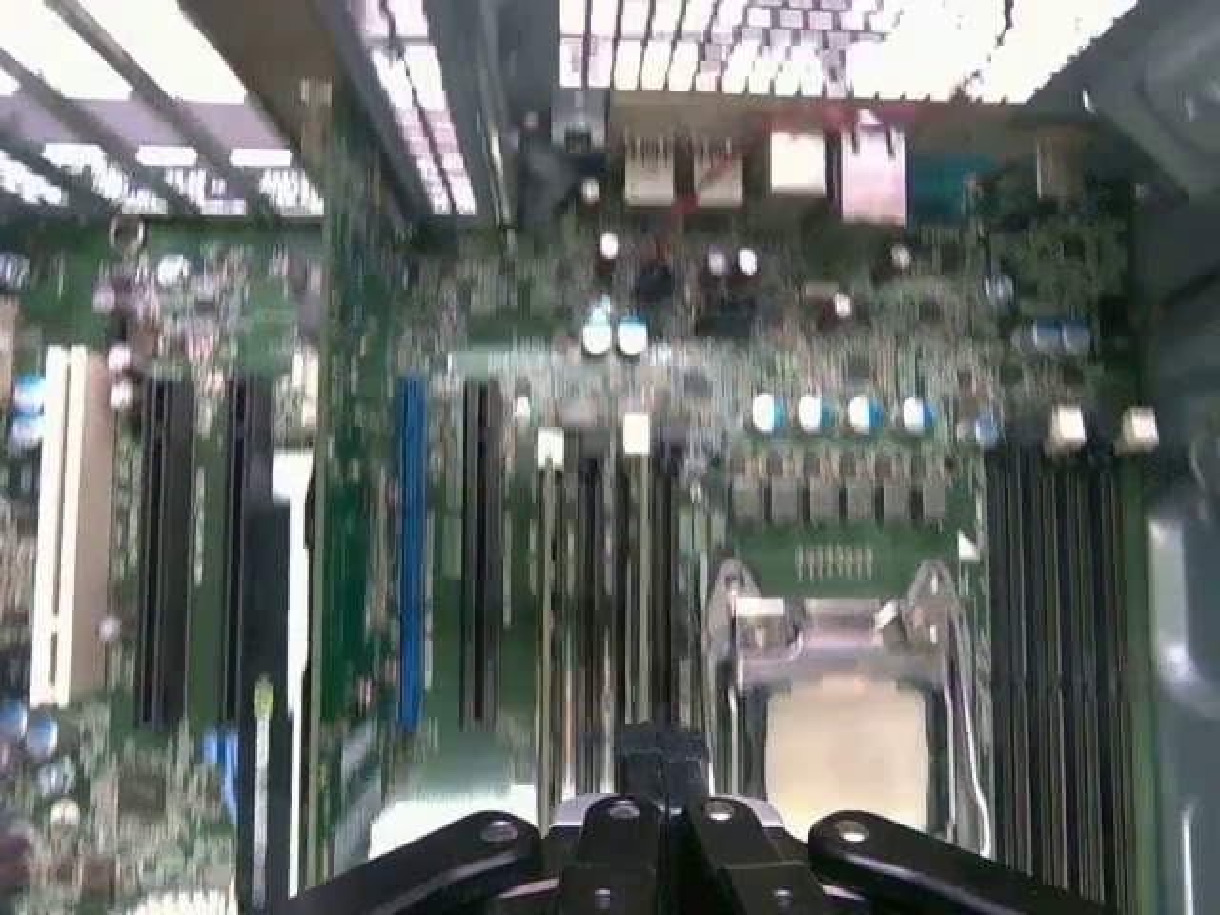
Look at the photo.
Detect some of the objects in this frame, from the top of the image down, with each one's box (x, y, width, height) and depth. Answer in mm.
- green computer motherboard: [0, 90, 1153, 823], 202 mm
- blue silver capacitor: [1060, 320, 32, 36], 207 mm
- white expansion slot: [30, 347, 84, 358], 183 mm
- blue expansion slot: [398, 374, 31, 360], 198 mm
- blue silver capacitor: [13, 374, 33, 42], 191 mm
- black expansion slot: [219, 376, 55, 348], 199 mm
- black ram slot: [135, 381, 59, 349], 195 mm
- black expansion slot: [459, 381, 44, 345], 200 mm
- blue silver capacitor: [846, 395, 35, 40], 205 mm
- blue silver capacitor: [896, 396, 36, 41], 205 mm
- blue silver capacitor: [972, 410, 29, 40], 205 mm
- black ram slot: [568, 435, 46, 358], 201 mm
- black ram slot: [650, 444, 38, 280], 202 mm
- black expansion slot: [987, 450, 147, 461], 204 mm
- black ram slot: [612, 452, 44, 272], 202 mm
- black ram slot: [536, 463, 34, 357], 202 mm
- black expansion slot: [236, 499, 56, 416], 130 mm
- blue silver capacitor: [25, 713, 34, 48], 186 mm

